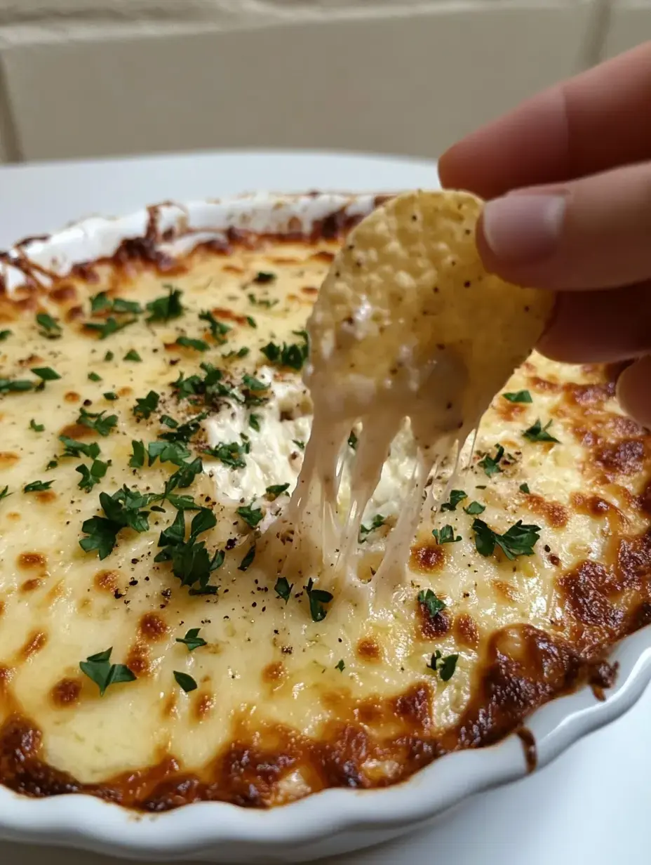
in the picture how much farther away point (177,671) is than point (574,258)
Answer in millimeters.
39

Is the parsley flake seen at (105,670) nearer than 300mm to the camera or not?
Yes.

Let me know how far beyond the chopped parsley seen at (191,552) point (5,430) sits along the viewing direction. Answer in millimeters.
37

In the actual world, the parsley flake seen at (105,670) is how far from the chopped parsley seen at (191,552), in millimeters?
27

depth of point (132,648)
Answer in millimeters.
222

